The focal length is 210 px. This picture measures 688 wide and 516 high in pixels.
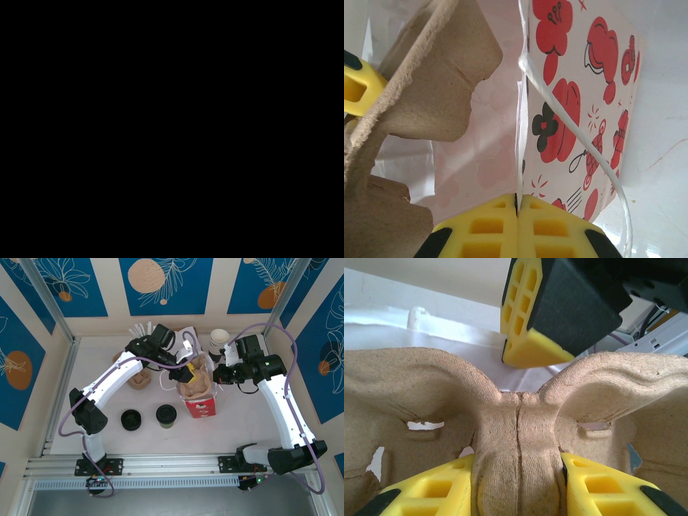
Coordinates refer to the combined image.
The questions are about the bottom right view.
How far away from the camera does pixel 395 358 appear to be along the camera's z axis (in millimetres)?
75

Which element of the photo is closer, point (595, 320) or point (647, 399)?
point (647, 399)

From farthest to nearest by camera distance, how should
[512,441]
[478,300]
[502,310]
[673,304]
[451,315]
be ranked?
[478,300]
[451,315]
[502,310]
[673,304]
[512,441]

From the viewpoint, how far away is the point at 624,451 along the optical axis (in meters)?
0.113

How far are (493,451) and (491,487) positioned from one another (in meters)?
0.012

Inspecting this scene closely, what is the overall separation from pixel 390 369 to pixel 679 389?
0.118 meters

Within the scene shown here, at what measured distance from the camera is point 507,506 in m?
0.067

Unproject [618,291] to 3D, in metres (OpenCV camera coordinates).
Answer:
(0.053, -0.049, 0.107)

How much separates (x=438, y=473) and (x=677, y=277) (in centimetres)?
11.9

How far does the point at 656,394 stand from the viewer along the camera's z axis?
0.087 m

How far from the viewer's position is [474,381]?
75mm

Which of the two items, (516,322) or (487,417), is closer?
(487,417)

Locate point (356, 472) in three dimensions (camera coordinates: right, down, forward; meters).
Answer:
(-0.073, 0.039, 0.095)

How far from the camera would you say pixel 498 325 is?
1.786ft

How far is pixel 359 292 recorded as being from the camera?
46.1cm

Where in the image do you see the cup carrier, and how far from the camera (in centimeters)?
[425, 387], 8.2 centimeters

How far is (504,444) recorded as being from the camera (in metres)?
0.076

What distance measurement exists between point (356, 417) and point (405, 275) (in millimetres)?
585
